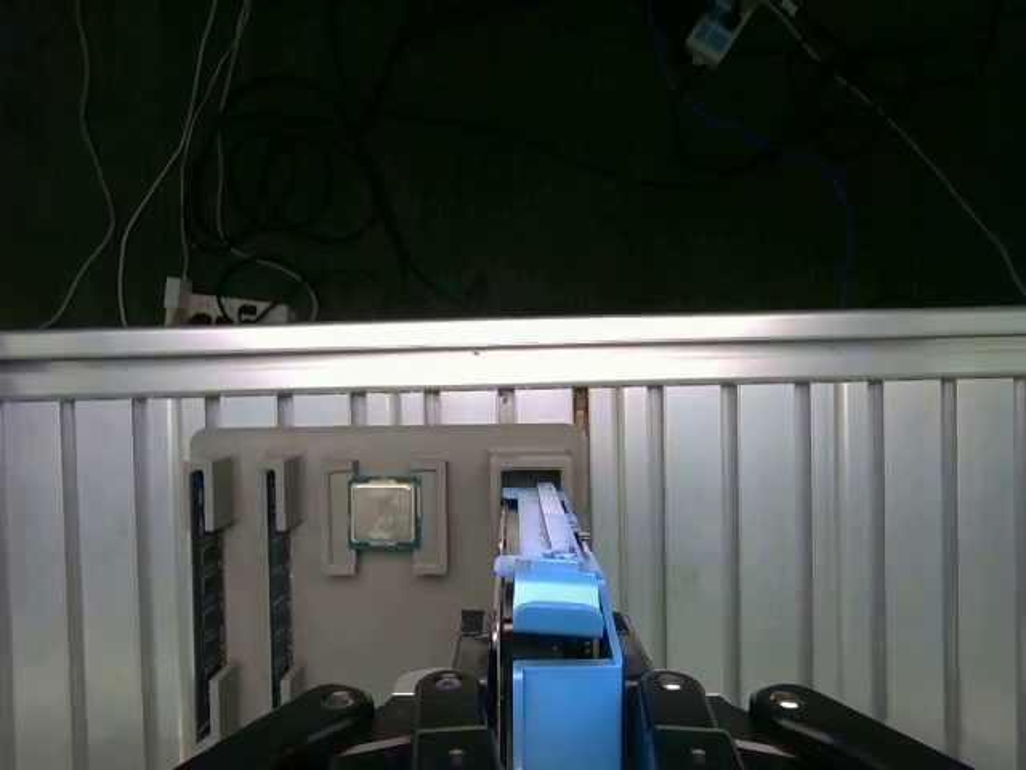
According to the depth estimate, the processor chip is 32.1 cm from the camera.
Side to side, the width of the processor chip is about 3.4 cm.
